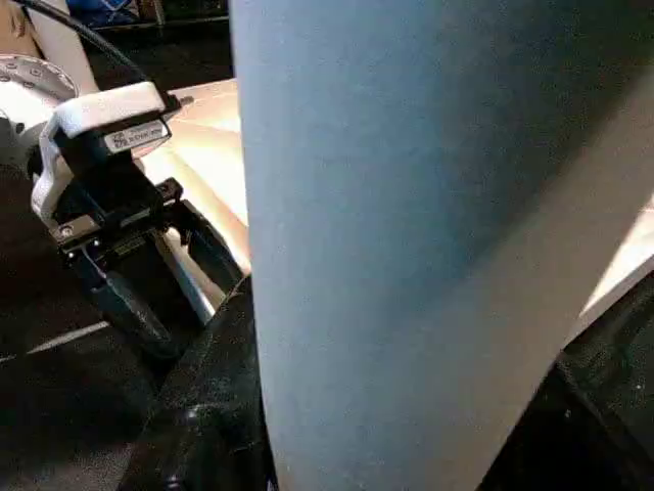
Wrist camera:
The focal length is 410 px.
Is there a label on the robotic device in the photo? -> Yes, there is a label on the device.
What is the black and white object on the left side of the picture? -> It is a robotic gripper.
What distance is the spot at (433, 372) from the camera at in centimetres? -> 5.4 centimeters
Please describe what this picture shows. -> A large, smooth, pale blue-grey surface fills much of the view, with a black and white robotic gripper to its left, a brightly lit pale surface behind it, and dark material around the lower edges.
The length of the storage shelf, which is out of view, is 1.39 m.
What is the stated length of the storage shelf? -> 1.39 m
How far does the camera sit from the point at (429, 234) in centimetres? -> 4.4 centimeters
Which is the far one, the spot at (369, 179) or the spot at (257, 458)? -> the spot at (257, 458)
